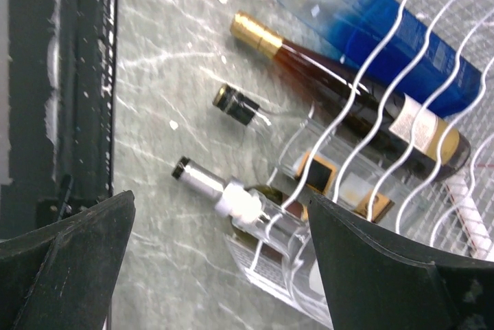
**Would nudging the racked blue bottle at 351,22 rightward in the camera's view give it more room from the gold cap at 250,31?**
yes

**Which way in the image should the gold cap at 250,31 be dragged so it ends up nearer the racked blue bottle at 351,22, right or left?**
right

**Relative to the wine bottle at 324,77, does the gripper go away from or toward it when sliding slightly left in the camera's view?**
away from

**The wine bottle at 324,77 would fall on which page of a book spread, left or right, if the image is printed as-is?**
right

